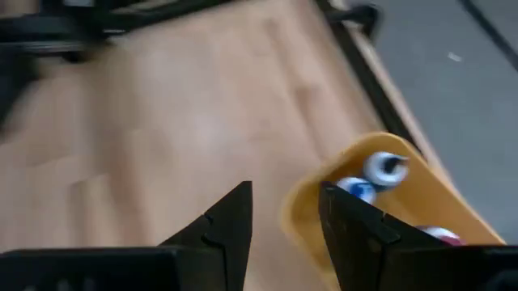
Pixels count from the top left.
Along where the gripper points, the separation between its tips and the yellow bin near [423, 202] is fourteen centimetres.
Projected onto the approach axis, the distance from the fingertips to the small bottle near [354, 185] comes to nine centimetres.
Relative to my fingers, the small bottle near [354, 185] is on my right.
